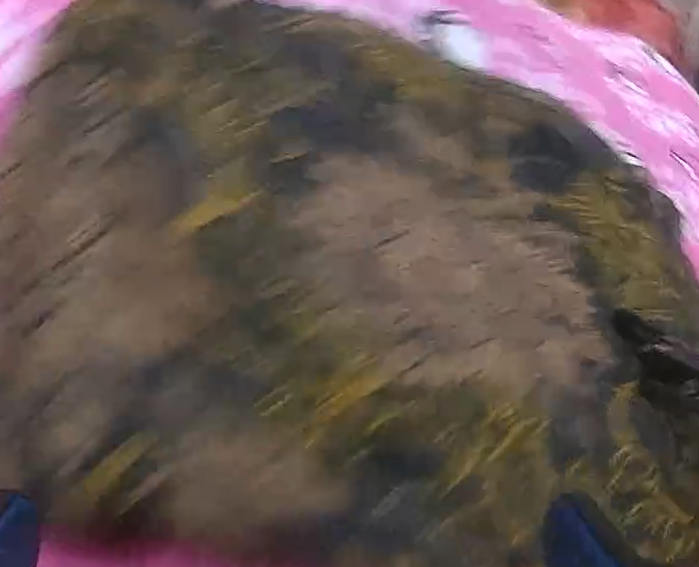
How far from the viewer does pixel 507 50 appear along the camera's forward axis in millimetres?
374

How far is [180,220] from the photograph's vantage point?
180 mm

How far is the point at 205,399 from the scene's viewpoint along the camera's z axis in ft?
0.50

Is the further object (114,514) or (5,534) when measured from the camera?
(114,514)

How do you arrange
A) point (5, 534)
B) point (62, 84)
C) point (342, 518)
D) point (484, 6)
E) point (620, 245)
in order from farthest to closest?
1. point (484, 6)
2. point (620, 245)
3. point (62, 84)
4. point (342, 518)
5. point (5, 534)

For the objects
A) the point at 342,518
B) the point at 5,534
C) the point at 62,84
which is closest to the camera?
the point at 5,534

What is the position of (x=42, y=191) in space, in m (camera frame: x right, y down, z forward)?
(-0.092, -0.029, 0.162)

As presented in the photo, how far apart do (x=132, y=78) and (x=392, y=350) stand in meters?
0.14

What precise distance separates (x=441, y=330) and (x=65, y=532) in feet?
0.44

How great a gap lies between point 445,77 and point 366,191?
0.13 metres

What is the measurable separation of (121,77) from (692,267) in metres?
0.40

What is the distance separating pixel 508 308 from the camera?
23.1 centimetres

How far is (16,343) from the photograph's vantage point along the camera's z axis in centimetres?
13.2

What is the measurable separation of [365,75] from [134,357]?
20.1 cm

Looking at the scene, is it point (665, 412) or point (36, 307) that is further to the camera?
point (665, 412)

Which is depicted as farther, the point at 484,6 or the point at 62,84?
the point at 484,6

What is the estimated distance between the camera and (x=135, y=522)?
0.414ft

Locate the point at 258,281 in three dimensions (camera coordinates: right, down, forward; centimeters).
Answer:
(-2.8, -0.1, 18.1)

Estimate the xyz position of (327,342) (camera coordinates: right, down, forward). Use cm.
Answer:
(-0.7, 1.8, 17.9)

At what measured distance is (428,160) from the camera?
0.27m

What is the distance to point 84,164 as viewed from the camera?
17.4 cm

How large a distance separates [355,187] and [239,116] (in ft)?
0.17

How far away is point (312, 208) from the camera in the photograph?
0.21 metres
